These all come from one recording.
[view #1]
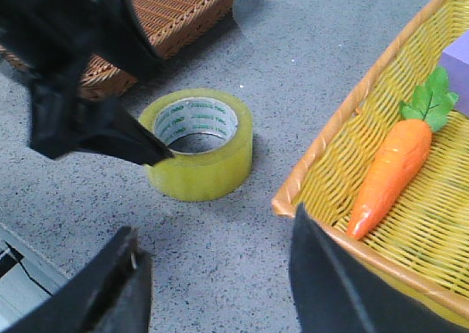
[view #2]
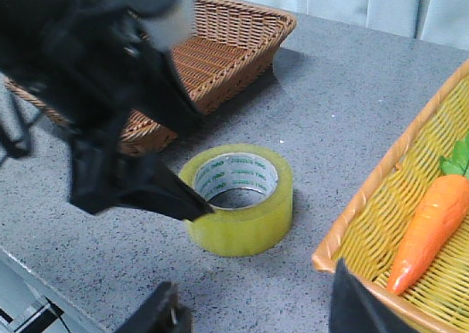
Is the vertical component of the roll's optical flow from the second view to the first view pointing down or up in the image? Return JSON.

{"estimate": "up"}

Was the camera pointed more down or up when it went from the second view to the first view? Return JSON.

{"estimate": "down"}

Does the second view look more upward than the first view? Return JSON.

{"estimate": "yes"}

